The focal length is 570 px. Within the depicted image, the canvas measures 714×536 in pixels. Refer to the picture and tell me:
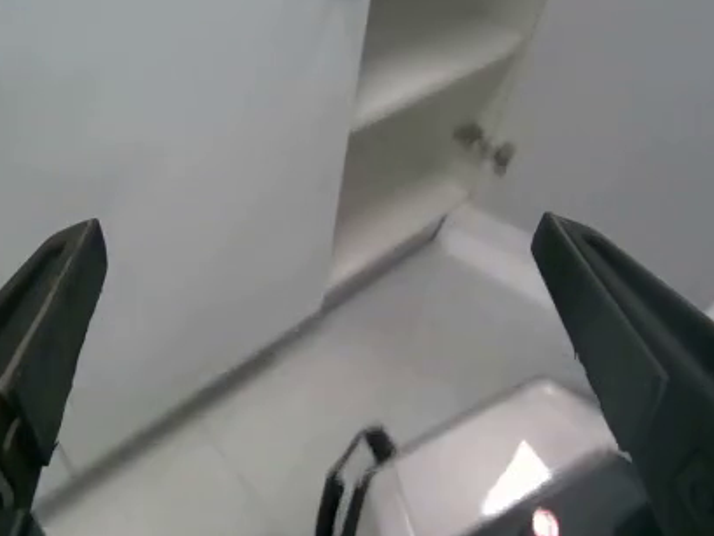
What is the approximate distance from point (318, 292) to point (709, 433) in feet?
2.32

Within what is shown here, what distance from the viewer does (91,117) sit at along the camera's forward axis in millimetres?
359

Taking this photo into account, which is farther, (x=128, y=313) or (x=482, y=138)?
(x=482, y=138)

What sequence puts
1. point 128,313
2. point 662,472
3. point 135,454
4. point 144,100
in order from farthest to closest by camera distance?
point 135,454 → point 128,313 → point 144,100 → point 662,472

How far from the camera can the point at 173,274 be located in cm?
52.8

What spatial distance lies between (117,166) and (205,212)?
115mm

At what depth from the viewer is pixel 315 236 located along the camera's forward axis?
68.2 centimetres

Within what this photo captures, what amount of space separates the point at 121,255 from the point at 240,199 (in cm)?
12.7

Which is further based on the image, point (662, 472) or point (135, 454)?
point (135, 454)

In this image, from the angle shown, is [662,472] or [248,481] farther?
[248,481]

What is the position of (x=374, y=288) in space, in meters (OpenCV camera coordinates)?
(0.027, 0.036, 1.026)

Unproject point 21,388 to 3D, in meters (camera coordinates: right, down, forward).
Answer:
(-0.049, 0.018, 0.077)

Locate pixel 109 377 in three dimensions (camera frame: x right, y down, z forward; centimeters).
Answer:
(-25.2, 11.2, 55.2)

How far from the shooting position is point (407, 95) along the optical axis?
71.0 centimetres

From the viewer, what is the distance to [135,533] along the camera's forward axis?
0.71 metres

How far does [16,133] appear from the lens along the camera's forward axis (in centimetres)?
32.6

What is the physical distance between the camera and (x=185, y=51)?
38.4cm

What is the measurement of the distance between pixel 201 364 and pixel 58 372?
1.988 feet

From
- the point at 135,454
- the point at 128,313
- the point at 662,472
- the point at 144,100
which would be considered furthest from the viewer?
the point at 135,454

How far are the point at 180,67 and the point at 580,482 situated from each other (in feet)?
1.69

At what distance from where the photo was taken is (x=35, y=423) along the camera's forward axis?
0.08 meters

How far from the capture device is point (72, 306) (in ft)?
0.33

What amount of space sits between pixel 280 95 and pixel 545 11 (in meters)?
0.50
